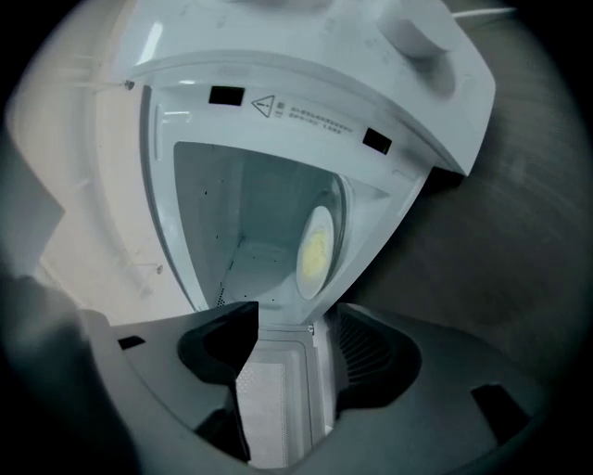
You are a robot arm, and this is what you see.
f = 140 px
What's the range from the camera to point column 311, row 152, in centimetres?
Close to 8 cm.

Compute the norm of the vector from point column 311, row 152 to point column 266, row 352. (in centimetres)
Straight line: 32 cm.

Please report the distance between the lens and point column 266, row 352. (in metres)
It's roughly 0.22 m from the lens.

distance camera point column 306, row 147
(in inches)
3 in from the camera.

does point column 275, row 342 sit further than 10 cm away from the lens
Yes.

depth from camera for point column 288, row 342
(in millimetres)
245 mm or so.

